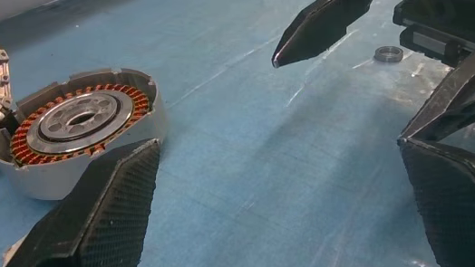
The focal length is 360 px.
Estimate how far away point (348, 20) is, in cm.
20.4
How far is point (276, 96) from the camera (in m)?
0.24
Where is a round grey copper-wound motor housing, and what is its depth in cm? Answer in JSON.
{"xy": [49, 181], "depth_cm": 17.1}
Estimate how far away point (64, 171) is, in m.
0.17
